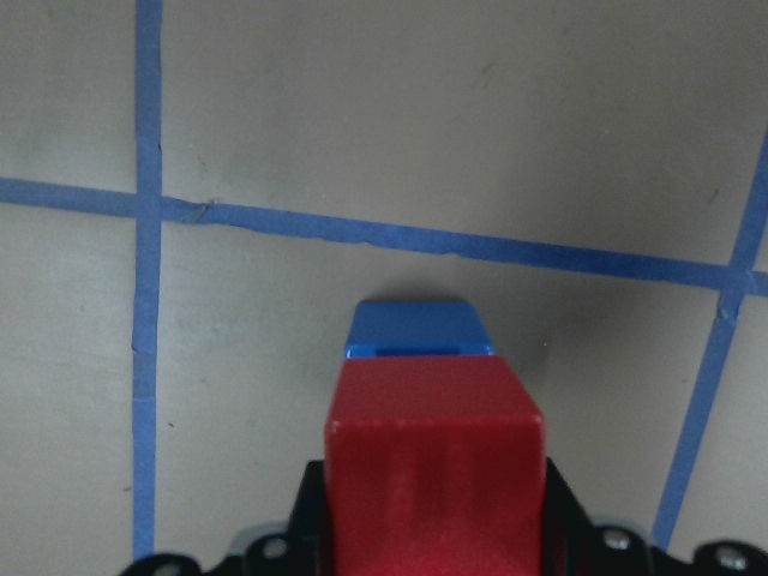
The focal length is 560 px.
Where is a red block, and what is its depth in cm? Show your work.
Position in the image: (436, 437)
Edges: (325, 466), (544, 466)
Apparent size = 544 − 325 = 219 px
Real size ≈ 5.1 cm
Depth = focal length × real size / apparent size = 560 × 5.1 / 219 = 13.0 cm
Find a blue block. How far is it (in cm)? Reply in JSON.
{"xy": [388, 329], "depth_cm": 19.9}
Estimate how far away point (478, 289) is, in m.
0.228
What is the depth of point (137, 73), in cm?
20.9
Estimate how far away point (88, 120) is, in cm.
21.3
